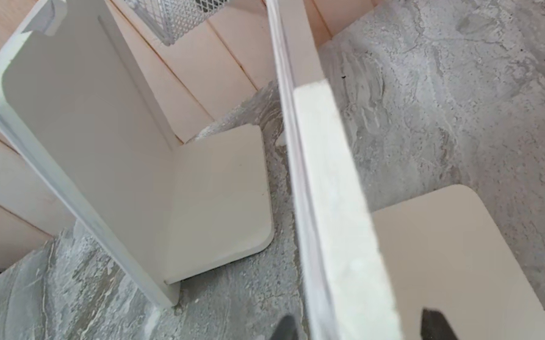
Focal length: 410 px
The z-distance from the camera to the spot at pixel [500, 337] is 22.5 cm.
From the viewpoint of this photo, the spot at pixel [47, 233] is 62.0 cm away.
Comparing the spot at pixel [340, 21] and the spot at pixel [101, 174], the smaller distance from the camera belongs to the spot at pixel [101, 174].
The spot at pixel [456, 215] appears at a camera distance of 27.7 cm.
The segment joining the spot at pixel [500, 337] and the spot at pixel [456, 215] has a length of 7.8 cm.
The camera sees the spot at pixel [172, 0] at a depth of 35.6 cm.
